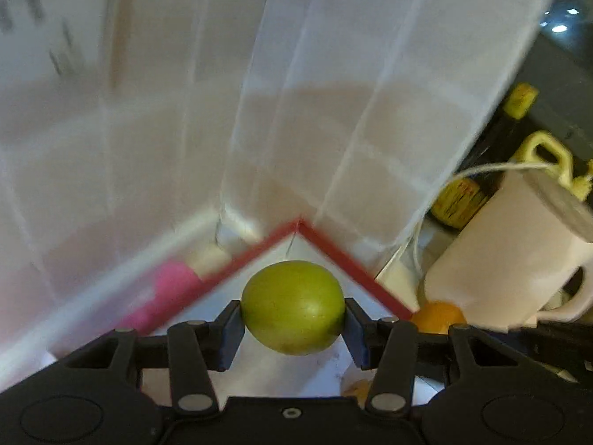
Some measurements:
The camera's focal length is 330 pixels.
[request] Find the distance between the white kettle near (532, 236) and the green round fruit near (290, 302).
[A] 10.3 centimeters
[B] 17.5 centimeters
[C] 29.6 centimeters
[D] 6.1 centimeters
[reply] C
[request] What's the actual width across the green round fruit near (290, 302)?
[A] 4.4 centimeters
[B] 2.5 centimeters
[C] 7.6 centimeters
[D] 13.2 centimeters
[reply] A
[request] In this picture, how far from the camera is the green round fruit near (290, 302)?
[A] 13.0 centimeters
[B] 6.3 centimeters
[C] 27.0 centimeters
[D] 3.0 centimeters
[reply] A
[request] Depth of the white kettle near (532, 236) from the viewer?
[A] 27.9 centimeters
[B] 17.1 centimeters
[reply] A
